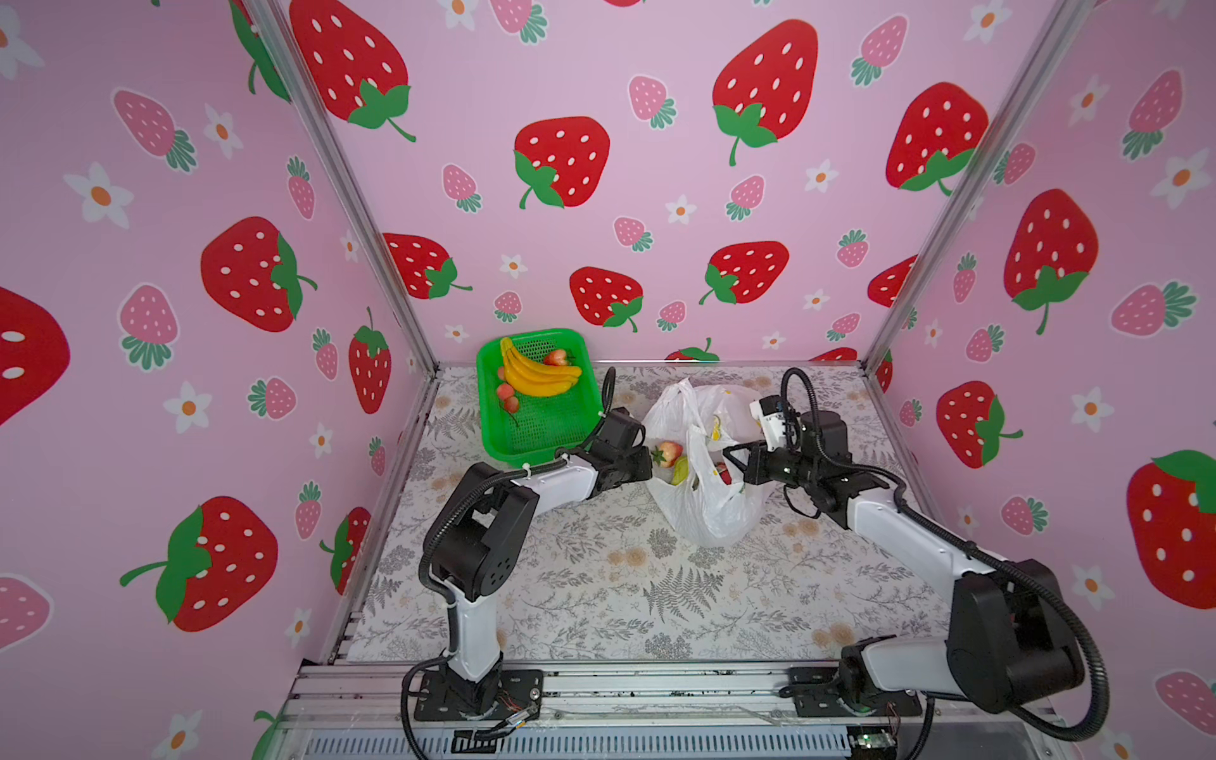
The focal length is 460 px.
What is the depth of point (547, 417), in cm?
112.5
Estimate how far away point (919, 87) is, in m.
0.79
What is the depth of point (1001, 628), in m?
0.43
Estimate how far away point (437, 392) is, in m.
1.19
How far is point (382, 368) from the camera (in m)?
1.05
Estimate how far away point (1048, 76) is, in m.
0.75
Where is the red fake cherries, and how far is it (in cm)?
(508, 403), 112.1 cm
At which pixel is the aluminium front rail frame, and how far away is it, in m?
(340, 710), 0.743 m
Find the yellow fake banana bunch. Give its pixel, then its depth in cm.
(528, 375), 116.7 cm
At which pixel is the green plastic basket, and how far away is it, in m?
(538, 398), 1.146 m
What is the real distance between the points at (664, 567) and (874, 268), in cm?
81.9
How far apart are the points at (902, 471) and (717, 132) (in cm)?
81.2
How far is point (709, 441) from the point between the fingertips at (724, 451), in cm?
4.3
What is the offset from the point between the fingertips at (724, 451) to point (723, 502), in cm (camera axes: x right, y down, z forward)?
-0.8, 8.9, -3.3
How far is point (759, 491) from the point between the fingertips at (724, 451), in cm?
10.1
